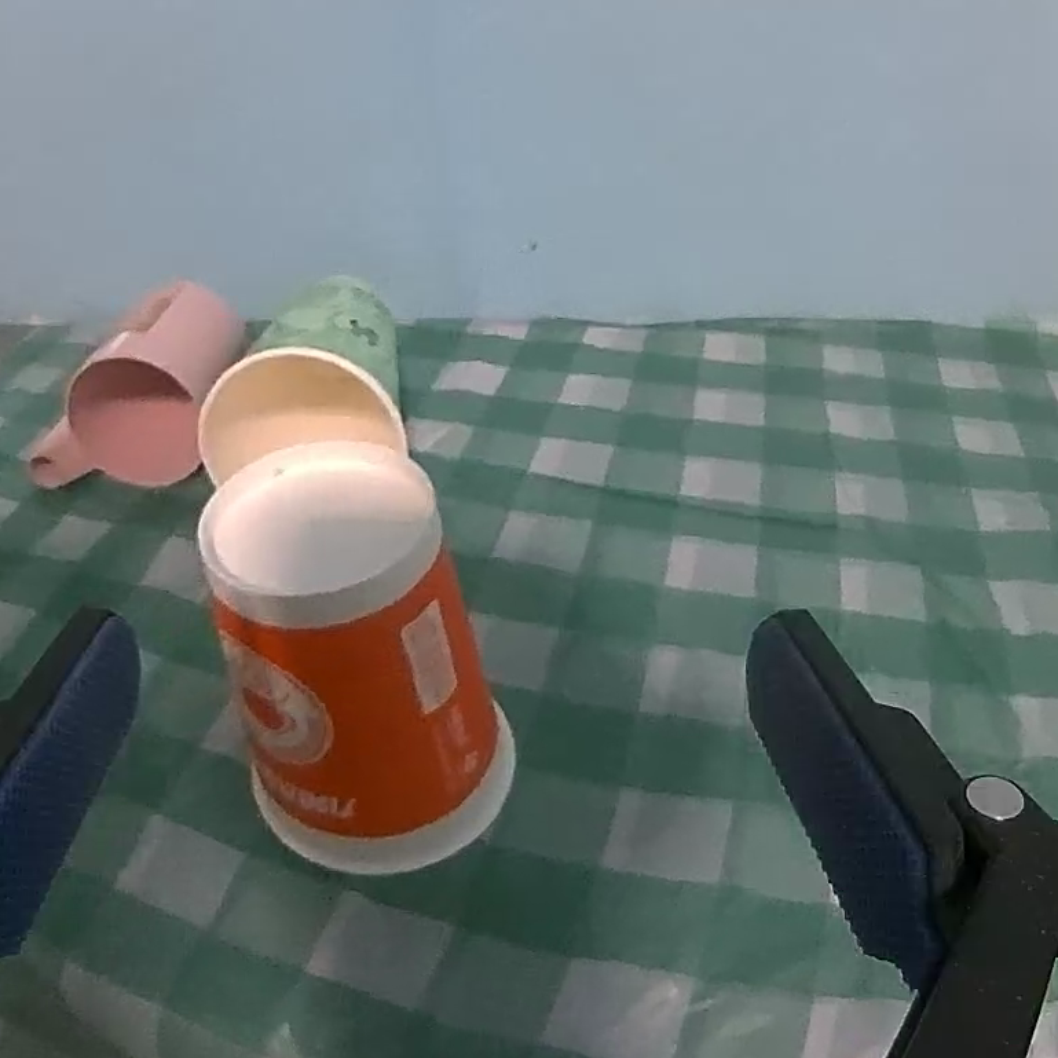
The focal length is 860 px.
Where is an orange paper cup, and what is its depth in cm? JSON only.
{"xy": [377, 729], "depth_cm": 20.4}
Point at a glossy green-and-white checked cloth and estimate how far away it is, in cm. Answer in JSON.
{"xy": [575, 1053], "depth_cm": 17.2}
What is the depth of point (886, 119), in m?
0.396
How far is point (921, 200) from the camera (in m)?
0.414
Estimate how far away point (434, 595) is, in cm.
20.2
